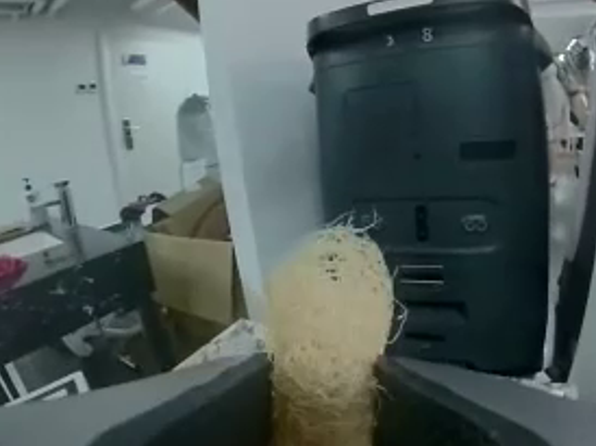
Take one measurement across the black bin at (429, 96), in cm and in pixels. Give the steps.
True size ≈ 52.3 cm
Edges: (322, 197), (547, 174)
Size in pixels = √((547 − 322)² + (197 − 174)²) = 226 px
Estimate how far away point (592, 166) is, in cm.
77.0
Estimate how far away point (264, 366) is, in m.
0.098
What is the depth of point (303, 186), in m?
1.029
